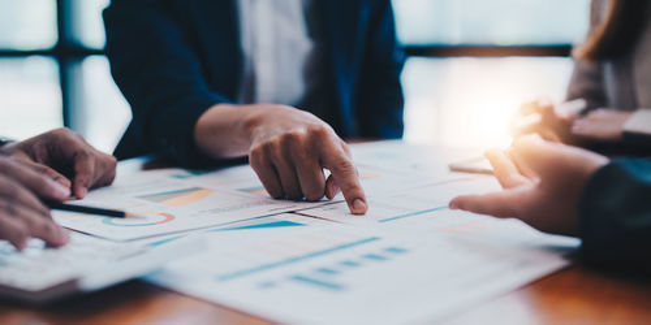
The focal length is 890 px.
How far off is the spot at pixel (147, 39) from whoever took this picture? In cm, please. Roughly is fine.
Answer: 138 cm
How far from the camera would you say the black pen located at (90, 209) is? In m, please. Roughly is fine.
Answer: 0.95 m
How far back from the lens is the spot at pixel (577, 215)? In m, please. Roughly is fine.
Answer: 0.83 m
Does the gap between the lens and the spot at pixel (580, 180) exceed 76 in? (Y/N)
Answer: N
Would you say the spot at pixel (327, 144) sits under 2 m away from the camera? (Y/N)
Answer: Y
